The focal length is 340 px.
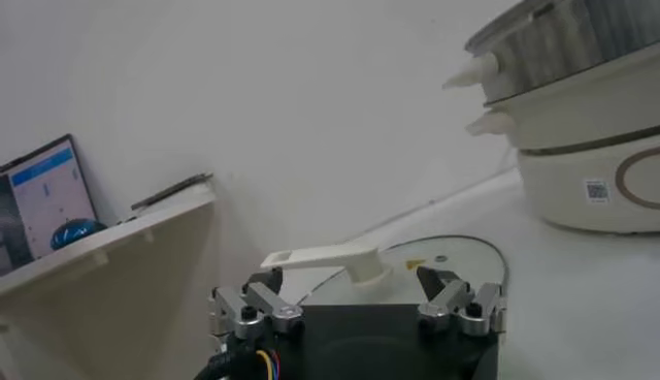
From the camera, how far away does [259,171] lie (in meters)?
0.72

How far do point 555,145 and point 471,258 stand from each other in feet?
0.48

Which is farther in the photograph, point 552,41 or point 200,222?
point 200,222

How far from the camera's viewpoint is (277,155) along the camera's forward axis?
2.317 ft

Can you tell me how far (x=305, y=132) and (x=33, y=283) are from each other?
1.591 feet

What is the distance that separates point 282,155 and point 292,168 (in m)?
0.04

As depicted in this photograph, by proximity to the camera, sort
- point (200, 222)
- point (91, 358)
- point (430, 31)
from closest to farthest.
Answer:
point (430, 31), point (200, 222), point (91, 358)

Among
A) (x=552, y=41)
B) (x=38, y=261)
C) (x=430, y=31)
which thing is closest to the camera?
(x=552, y=41)

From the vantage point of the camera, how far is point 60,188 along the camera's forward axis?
77.2cm

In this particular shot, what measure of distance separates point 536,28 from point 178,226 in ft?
2.39

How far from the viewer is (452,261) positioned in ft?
1.31

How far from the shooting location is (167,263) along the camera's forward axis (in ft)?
2.56

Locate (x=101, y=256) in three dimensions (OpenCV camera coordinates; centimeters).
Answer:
(-33.7, 9.0, 49.7)

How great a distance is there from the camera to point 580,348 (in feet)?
0.71

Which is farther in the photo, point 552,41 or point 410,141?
point 410,141

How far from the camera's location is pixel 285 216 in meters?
0.73

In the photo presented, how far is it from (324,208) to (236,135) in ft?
0.78

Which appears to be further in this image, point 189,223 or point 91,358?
point 91,358

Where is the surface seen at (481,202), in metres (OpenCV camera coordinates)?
(0.247, 0.012, 0.555)

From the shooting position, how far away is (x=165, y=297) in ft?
2.61

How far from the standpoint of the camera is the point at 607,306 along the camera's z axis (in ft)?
0.78

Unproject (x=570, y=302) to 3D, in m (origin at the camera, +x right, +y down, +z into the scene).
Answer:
(0.183, 0.081, 0.257)

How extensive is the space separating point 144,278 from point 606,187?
862 mm
